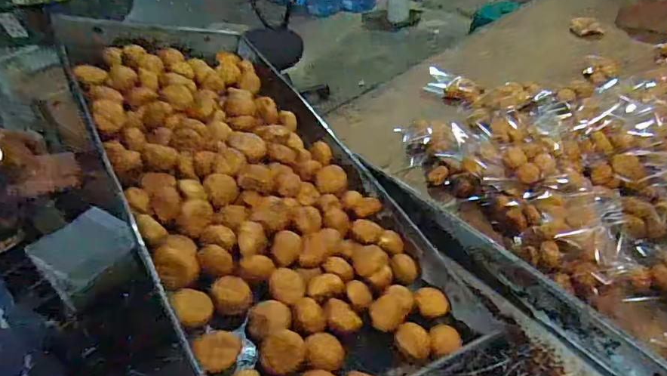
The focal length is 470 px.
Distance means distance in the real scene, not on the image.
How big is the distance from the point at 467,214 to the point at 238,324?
0.602 m

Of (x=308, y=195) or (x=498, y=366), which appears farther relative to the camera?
(x=308, y=195)

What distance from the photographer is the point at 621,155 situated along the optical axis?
3.188 ft

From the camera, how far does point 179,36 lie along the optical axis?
40.83 inches

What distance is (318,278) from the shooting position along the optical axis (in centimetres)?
62.7

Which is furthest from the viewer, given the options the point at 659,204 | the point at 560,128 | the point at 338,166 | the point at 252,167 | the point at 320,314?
the point at 560,128

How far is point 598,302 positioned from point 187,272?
2.097 feet

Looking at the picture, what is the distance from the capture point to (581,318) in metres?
0.599

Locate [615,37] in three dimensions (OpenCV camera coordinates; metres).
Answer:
(0.992, -0.530, 1.591)

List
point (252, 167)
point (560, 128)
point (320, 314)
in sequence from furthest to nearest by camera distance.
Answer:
point (560, 128) → point (252, 167) → point (320, 314)

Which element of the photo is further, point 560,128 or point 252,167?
point 560,128

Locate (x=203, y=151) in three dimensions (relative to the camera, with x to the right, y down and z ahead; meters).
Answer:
(-0.194, -0.054, 0.742)

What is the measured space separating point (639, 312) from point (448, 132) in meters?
0.571

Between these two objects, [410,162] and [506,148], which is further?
[410,162]

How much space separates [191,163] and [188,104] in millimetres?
137

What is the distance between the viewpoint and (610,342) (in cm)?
57.4

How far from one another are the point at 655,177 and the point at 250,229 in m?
0.848

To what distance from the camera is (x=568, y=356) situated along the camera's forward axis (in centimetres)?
60.5

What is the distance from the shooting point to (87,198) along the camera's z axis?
77.2cm

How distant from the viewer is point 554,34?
5.471 feet

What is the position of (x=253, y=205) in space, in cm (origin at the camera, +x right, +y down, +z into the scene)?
(-11.0, 2.6, 68.4)

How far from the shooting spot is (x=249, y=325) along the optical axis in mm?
568

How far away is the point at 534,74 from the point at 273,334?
4.994 feet
